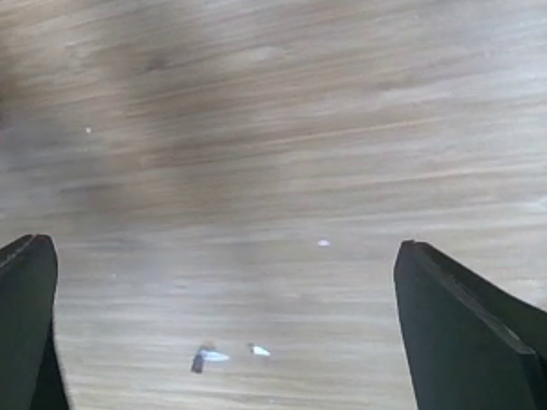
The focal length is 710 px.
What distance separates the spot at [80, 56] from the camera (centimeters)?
25.6
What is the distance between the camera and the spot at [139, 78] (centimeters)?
25.2
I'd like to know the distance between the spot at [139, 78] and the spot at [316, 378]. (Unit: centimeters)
16.0
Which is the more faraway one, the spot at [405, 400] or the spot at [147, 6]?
spot at [405, 400]
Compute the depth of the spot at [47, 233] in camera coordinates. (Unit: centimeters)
32.9
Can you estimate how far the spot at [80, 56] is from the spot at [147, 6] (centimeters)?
3.9
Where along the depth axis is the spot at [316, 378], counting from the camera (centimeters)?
32.6
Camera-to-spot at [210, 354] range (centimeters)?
34.4
